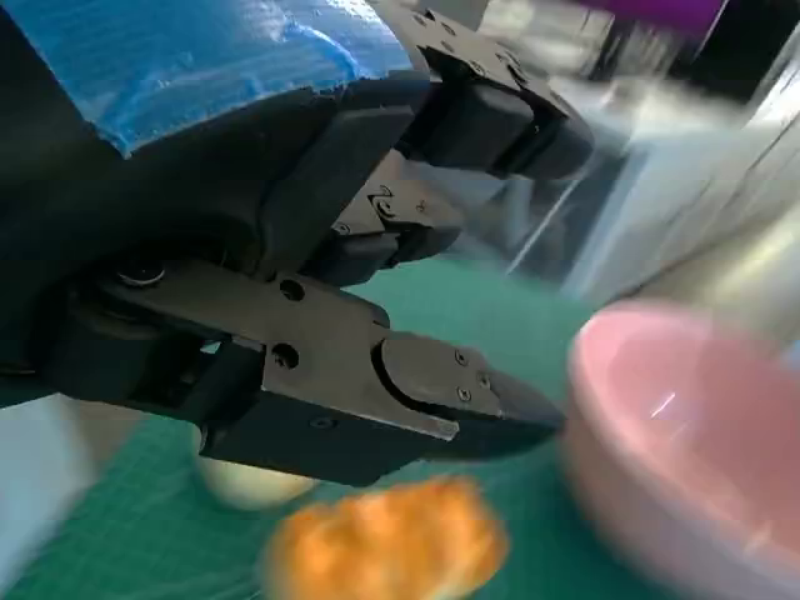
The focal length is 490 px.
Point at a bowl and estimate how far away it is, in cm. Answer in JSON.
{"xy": [688, 438], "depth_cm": 34.5}
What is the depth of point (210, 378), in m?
0.067
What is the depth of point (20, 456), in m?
0.256
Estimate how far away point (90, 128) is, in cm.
4.8
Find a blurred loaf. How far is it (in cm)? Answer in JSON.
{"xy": [389, 544], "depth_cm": 22.5}
